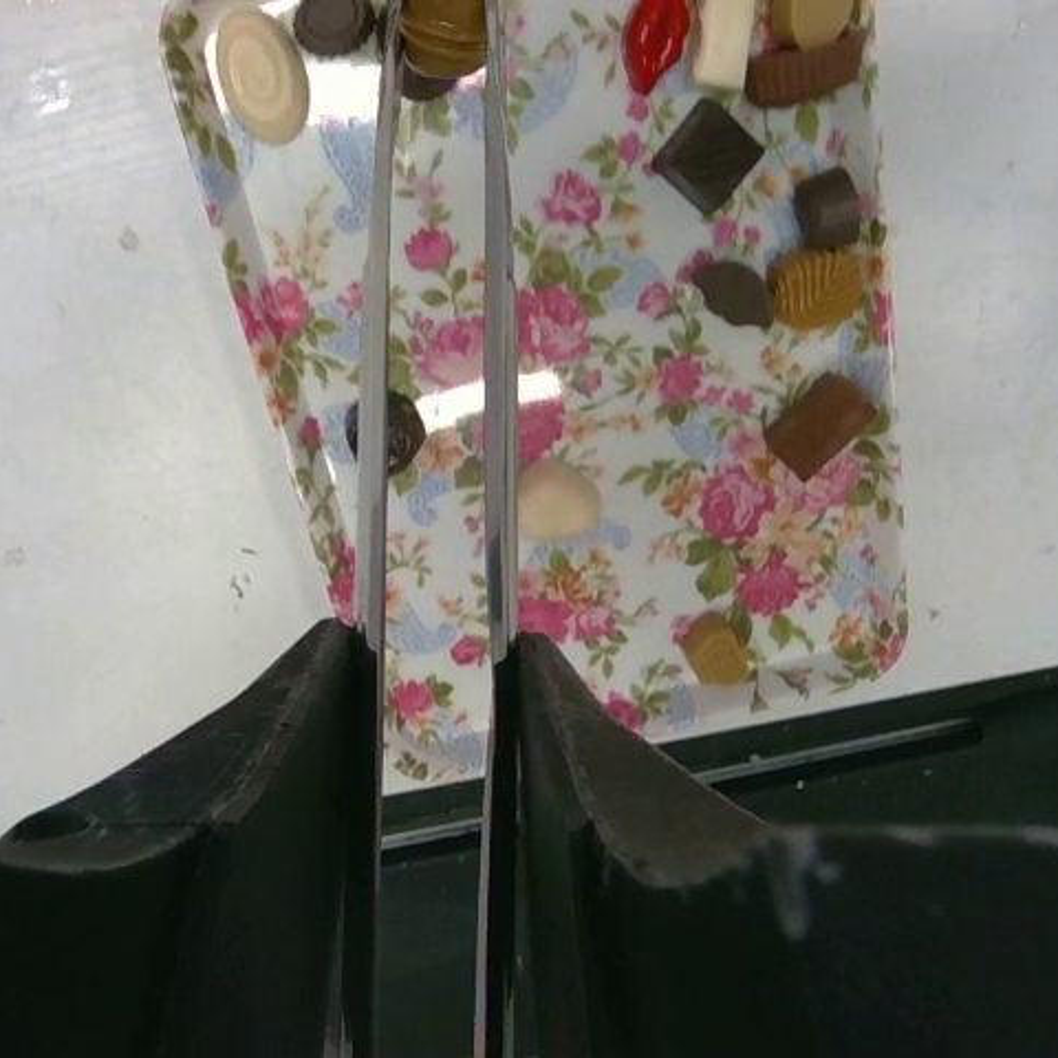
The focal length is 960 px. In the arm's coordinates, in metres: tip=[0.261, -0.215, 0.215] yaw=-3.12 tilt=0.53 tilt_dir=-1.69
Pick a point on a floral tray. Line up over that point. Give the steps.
Floral tray: pixel (651, 386)
Spot straight below the gripper: (414, 387)
Offset right in the image ≈ 0.084 m
Offset up in the image ≈ 0.000 m
Image right, in the arm's axes = (cos(yaw), sin(yaw)) = (cos(-3.12), sin(-3.12)) = (-1.000, -0.022)
Image up, in the arm's axes = (-sin(yaw), cos(yaw)) = (0.022, -1.000)
Move = offset right × image right + offset up × image up = 0.084 × (-1.000, -0.022) + 0.000 × (0.022, -1.000) = (-0.084, -0.002) m
New position = tip + move = (0.261, -0.215) + (-0.084, -0.002) = (0.177, -0.217) m
Length of the move = √((-0.084)² + (-0.002)²) = 0.084 m
Lined up before moving (within 0.02 m)? 0.084 ≥ 0.02, so no
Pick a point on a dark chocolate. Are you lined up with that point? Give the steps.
Dark chocolate: pixel (710, 153)
Spot straight below the gripper: (414, 387)
Offset right in the image ≈ 0.093 m
Offset up in the image ≈ 0.077 m
Image right, in the arm's axes = (cos(yaw), sin(yaw)) = (cos(-3.12), sin(-3.12)) = (-1.000, -0.022)
Image up, in the arm's axes = (-sin(yaw), cos(yaw)) = (0.022, -1.000)
Move = offset right × image right + offset up × image up = 0.093 × (-1.000, -0.022) + 0.077 × (0.022, -1.000) = (-0.091, -0.079) m
New position = tip + move = (0.261, -0.215) + (-0.091, -0.079) = (0.170, -0.294) m
Length of the move = √((-0.091)² + (-0.079)²) = 0.121 m
Lined up (within 0.02 m)? 0.121 ≥ 0.02, so no
